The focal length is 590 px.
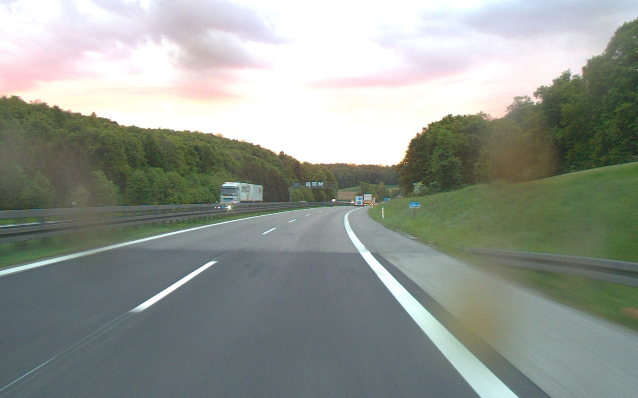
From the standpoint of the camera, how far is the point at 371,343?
6.42 meters

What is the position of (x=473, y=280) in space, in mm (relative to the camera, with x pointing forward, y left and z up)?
(11449, -3018, -1517)

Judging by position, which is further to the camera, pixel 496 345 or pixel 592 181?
pixel 592 181

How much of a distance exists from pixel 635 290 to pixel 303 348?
5.04 metres

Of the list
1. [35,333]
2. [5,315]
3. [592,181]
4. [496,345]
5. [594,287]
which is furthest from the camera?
[592,181]

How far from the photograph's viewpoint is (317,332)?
701 centimetres

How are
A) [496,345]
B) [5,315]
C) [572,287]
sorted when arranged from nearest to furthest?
[496,345] → [5,315] → [572,287]

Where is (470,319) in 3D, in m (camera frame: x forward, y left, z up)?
(7.74, -2.00, -1.52)

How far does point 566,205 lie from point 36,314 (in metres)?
14.7

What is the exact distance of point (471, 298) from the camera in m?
9.37

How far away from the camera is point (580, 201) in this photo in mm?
17833

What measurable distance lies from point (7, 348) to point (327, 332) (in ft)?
11.4

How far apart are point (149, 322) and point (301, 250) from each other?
10.8m

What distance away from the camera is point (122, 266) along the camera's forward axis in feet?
44.5

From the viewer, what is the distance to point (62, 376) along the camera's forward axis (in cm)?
522

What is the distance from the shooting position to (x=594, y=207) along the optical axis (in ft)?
51.4

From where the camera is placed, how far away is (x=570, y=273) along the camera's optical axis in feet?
32.1

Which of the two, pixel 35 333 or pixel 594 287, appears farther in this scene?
pixel 594 287

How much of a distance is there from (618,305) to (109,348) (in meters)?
6.53

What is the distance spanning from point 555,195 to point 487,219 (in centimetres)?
331

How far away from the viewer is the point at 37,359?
582 centimetres

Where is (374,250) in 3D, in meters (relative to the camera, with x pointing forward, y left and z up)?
(18.53, -1.77, -1.55)

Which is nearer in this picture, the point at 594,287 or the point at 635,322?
the point at 635,322
